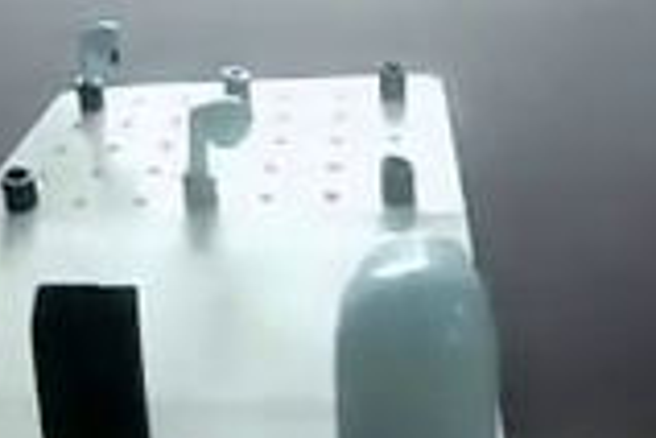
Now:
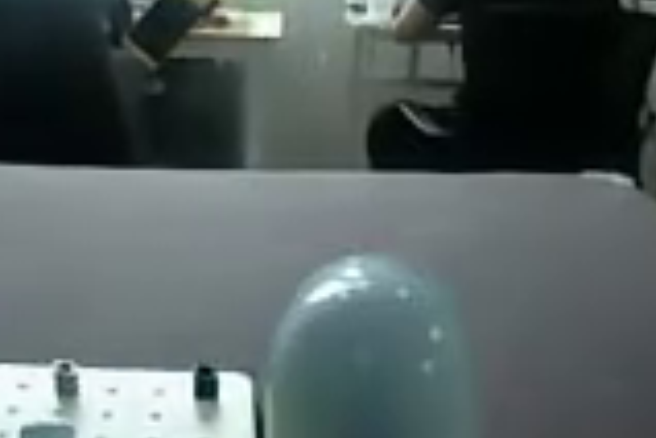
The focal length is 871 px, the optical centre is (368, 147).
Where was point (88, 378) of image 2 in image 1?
[261, 88]
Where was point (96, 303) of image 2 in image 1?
[269, 32]
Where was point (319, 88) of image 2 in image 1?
out of view
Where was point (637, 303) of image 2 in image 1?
out of view
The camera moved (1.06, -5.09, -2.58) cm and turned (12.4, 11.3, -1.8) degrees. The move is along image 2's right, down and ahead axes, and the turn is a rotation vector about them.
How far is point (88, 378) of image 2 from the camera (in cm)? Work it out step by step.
In image 1: (261, 88)
Lens distortion: too large to triangulate
Estimated depth ≈ 35.4 cm
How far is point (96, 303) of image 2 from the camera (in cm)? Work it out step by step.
In image 1: (269, 32)
Lens distortion: too large to triangulate
Estimated depth ≈ 44.2 cm
